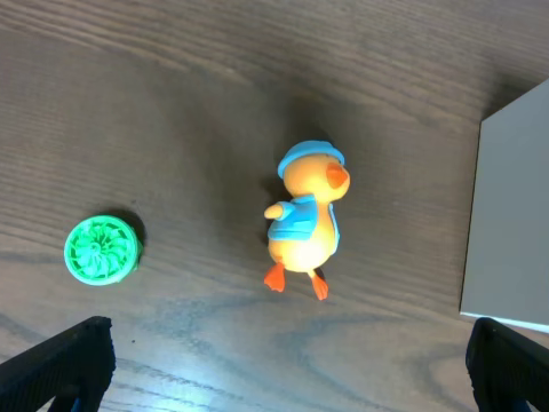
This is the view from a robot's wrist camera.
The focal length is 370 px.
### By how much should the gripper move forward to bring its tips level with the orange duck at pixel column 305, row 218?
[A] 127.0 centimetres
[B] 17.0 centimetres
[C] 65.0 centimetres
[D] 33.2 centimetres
[B]

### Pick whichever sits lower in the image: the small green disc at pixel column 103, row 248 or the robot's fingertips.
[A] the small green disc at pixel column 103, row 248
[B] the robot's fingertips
[B]

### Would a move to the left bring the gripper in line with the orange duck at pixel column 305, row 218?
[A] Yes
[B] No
[B]

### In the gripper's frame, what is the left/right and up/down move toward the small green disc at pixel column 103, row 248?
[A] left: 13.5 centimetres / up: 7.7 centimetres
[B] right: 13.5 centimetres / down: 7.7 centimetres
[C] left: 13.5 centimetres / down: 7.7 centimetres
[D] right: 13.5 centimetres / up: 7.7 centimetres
[C]

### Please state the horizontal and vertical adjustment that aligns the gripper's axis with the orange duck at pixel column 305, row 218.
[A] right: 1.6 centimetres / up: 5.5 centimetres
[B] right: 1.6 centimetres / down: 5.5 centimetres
[B]

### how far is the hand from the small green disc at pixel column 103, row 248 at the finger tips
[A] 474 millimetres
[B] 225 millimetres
[B]

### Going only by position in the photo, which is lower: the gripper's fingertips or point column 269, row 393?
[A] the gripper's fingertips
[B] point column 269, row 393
[B]

